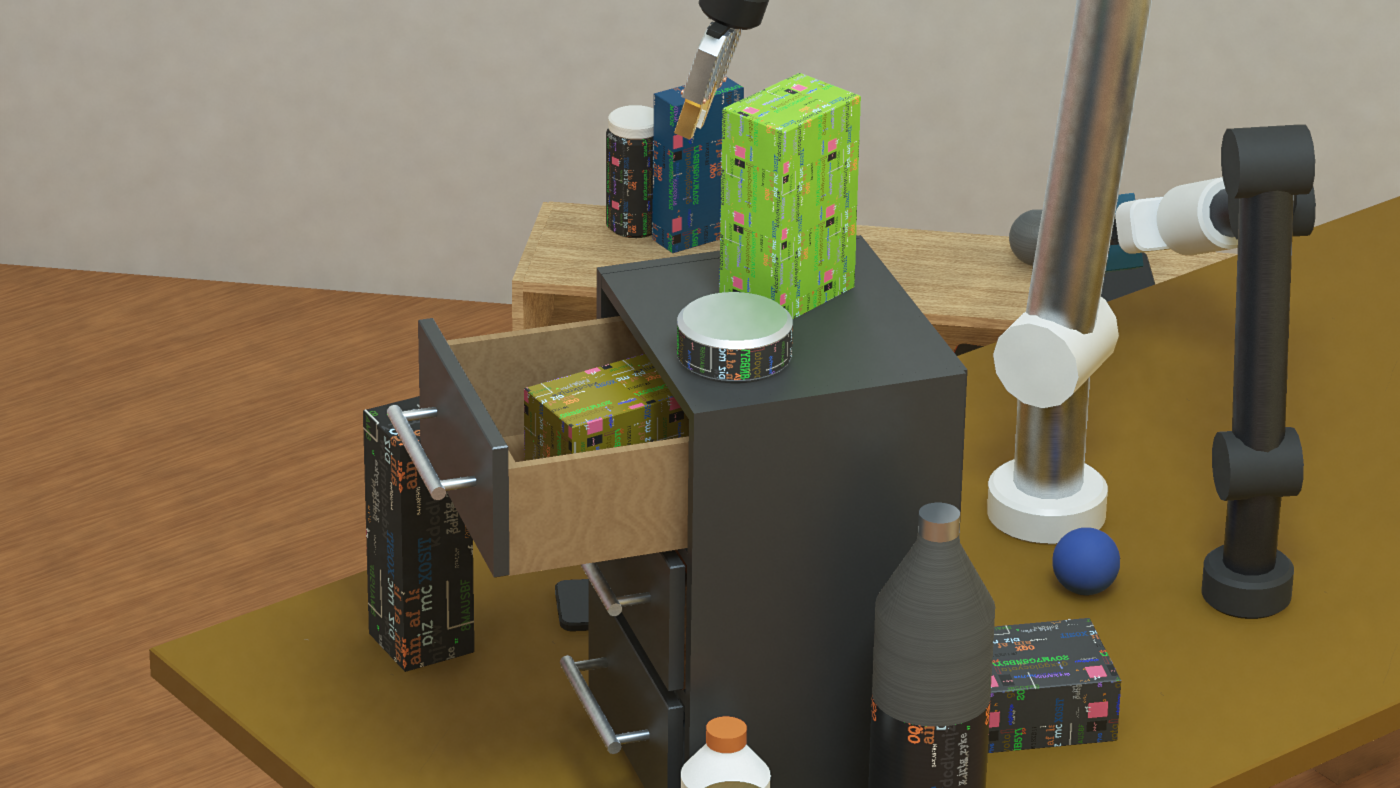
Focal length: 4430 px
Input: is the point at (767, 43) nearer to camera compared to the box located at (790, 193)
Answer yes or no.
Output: no
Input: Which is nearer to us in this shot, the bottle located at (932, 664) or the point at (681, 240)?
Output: the bottle located at (932, 664)
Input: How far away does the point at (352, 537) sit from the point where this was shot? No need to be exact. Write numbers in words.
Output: five hundred fifty-seven centimetres
